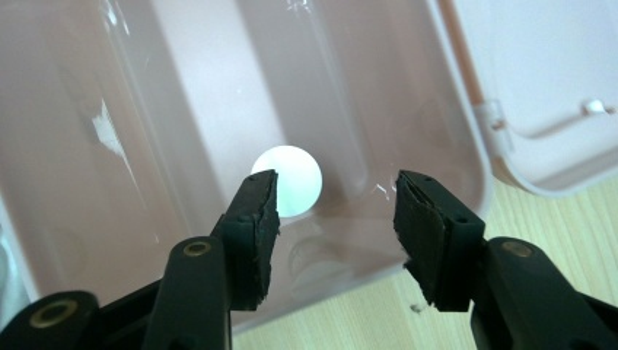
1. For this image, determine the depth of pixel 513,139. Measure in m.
It's 0.133m away.
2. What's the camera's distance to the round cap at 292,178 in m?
Roughly 0.173m from the viewpoint.
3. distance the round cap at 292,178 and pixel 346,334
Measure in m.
approx 0.142m
